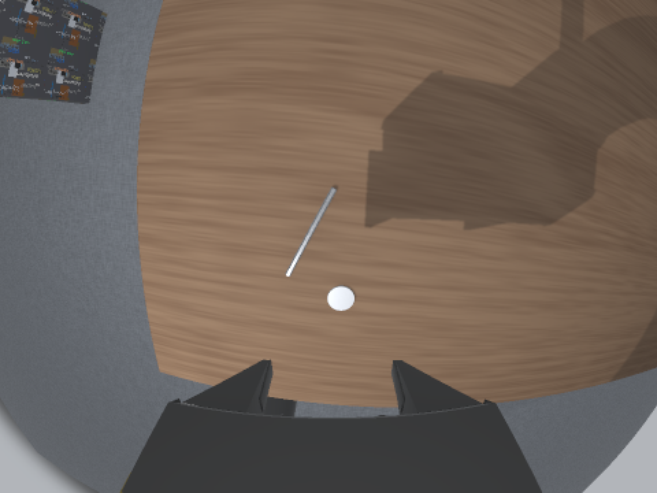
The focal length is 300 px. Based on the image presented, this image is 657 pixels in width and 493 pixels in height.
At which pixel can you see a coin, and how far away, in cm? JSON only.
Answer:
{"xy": [341, 297], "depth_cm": 24.3}

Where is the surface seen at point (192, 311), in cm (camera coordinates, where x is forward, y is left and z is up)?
(25.4, 12.8, -6.1)

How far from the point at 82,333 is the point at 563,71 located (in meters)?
2.236

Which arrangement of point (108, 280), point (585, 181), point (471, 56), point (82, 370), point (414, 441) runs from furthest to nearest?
1. point (82, 370)
2. point (108, 280)
3. point (585, 181)
4. point (471, 56)
5. point (414, 441)

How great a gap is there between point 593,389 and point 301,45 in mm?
2708

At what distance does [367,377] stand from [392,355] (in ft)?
0.115

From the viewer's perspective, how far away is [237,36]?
0.185 meters

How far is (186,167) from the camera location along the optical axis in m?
0.216

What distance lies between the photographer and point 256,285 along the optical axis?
0.244 m

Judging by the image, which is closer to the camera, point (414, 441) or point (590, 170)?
point (414, 441)

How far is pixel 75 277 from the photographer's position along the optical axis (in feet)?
4.070

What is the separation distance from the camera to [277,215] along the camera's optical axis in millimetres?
226

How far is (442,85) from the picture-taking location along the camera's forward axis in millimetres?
193

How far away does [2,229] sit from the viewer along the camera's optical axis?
46.29 inches

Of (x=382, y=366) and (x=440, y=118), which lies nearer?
(x=440, y=118)

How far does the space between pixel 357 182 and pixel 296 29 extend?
132 mm

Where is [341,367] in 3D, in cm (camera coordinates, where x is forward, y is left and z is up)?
(26.7, -1.2, -11.6)

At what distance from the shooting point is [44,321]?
136.2 centimetres
